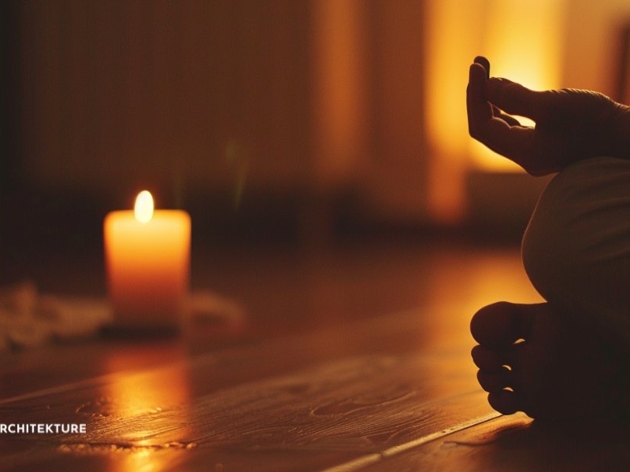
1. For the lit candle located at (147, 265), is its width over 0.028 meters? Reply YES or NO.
YES
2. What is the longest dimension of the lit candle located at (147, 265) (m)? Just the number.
0.12
